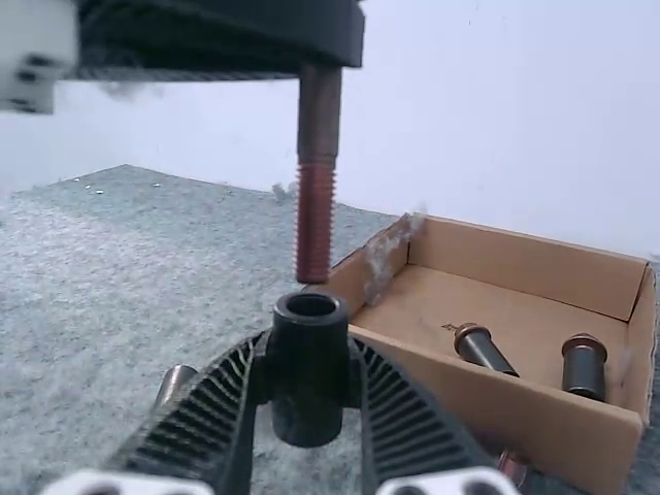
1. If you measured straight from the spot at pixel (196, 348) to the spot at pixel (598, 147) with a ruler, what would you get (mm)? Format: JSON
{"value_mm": 346}
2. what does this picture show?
a gripper holding a dark hollow cylinder under a reddish threaded rod, with an open cardboard box of similar parts beside it on a grey carpet-like surface.
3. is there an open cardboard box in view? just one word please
yes
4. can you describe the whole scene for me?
a gripper is holding a dark hollow cylinder upright, and a threaded rod hangs from another dark arm or tool right above it. to the right there's an open cardboard box with two dark cylindrical parts inside, and a few more parts lie outside it. everything sits on a grey, fuzzy carpet-like surface in front of a plain pale wall.
